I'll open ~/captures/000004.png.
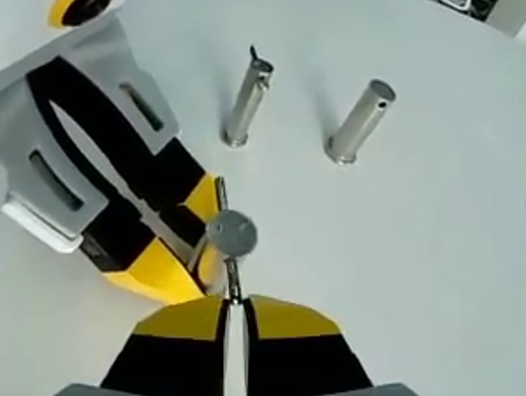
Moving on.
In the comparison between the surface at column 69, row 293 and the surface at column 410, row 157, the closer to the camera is the surface at column 69, row 293.
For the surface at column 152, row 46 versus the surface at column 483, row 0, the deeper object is the surface at column 483, row 0.
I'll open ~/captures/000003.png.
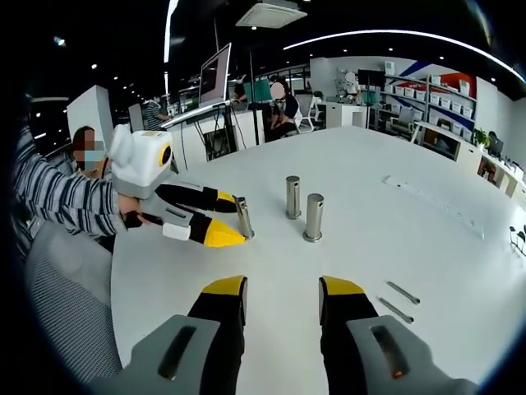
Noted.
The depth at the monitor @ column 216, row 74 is 21 in.
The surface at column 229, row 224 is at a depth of 11 in.
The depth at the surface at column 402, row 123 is 121 in.
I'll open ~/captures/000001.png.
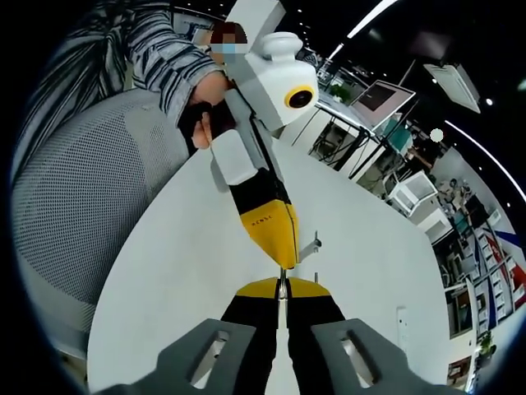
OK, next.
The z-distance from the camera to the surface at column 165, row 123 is 10 in.
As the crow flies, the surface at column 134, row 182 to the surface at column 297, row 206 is 12 in.
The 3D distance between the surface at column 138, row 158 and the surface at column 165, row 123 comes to 3 in.
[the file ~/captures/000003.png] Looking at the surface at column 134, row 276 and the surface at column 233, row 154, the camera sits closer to the surface at column 134, row 276.
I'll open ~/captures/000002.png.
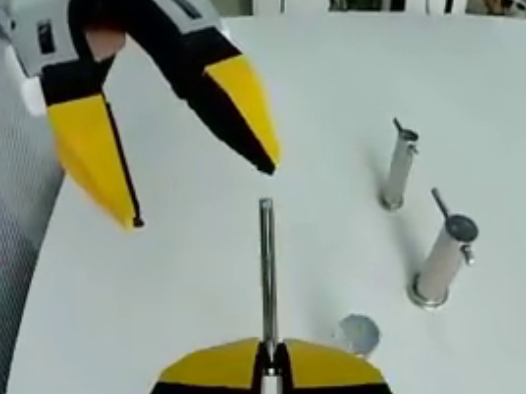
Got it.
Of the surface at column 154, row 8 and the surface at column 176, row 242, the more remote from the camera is the surface at column 176, row 242.
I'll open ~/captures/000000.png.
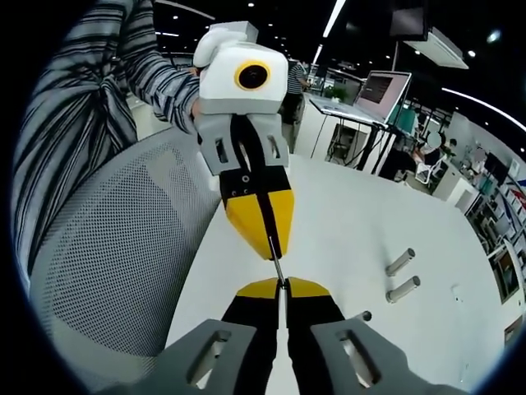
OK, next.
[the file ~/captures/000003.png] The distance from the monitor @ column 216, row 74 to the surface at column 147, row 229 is 25 in.
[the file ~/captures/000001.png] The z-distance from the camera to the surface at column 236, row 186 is 4 in.
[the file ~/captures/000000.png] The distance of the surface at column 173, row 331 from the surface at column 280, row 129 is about 10 in.
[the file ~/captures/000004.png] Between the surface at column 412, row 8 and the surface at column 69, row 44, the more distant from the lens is the surface at column 412, row 8.
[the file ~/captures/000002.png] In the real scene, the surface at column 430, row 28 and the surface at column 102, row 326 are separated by 21 in, point to point.
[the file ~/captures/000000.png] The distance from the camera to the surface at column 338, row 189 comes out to 17 in.
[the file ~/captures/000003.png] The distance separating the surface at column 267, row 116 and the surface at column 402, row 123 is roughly 137 in.
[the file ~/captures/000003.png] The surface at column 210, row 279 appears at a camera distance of 7 in.
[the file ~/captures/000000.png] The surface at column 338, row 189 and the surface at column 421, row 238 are 11 in apart.
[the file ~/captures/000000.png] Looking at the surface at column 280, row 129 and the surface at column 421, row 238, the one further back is the surface at column 421, row 238.
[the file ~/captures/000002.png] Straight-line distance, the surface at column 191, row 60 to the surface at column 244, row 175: 7 in.
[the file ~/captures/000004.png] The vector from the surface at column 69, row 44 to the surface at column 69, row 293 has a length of 5 in.
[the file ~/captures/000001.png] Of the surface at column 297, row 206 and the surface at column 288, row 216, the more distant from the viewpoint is the surface at column 297, row 206.
